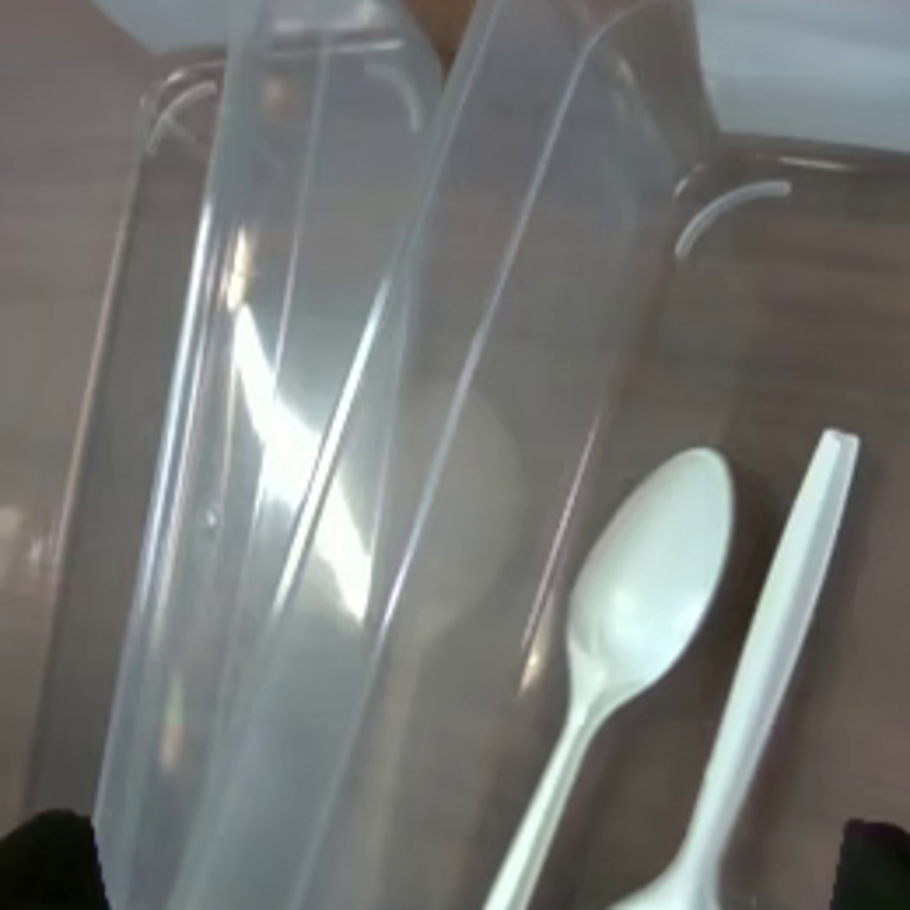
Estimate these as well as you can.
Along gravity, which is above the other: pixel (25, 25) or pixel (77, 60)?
It's pixel (25, 25).

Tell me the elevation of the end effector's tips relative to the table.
The drop is 177 mm.

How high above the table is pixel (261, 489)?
Its height is 63 mm.

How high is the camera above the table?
It's 268 mm up.

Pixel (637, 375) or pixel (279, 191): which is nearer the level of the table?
It's pixel (637, 375).

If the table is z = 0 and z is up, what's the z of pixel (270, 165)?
It's 84 mm up.

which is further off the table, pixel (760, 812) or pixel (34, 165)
Pixel (34, 165) is higher.

